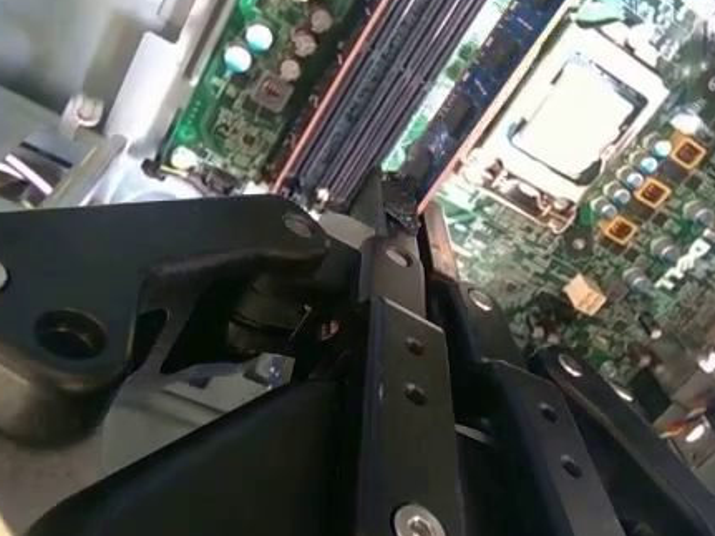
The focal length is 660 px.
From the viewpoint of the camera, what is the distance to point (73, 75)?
23.0cm

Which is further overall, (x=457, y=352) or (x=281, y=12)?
(x=281, y=12)

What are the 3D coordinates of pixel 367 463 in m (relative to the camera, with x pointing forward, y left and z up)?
(0.069, -0.001, -0.020)

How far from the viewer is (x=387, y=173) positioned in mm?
161

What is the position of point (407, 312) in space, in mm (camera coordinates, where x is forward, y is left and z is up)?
(105, -8, -7)

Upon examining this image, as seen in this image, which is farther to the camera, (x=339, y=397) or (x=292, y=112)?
(x=292, y=112)

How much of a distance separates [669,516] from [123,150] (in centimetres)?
20.5

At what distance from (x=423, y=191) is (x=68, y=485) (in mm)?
106

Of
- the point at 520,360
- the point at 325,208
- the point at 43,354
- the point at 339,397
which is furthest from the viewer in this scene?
the point at 325,208

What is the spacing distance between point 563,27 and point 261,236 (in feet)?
0.507

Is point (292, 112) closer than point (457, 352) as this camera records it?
No

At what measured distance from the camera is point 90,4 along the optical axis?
0.219 m

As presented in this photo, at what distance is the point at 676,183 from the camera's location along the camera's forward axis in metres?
0.246

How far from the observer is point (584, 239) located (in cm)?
25.8

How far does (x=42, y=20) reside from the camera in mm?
221

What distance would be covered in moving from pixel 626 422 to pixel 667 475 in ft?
0.041

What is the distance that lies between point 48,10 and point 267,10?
0.253 ft

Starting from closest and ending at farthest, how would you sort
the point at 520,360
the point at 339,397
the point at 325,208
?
the point at 339,397
the point at 520,360
the point at 325,208

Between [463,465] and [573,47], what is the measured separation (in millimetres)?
172

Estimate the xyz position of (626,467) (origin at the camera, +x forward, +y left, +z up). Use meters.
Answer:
(0.098, -0.040, -0.030)

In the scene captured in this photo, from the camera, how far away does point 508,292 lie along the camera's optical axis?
10.61 inches

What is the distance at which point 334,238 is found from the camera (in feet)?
0.407

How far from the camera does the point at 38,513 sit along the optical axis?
6.3cm
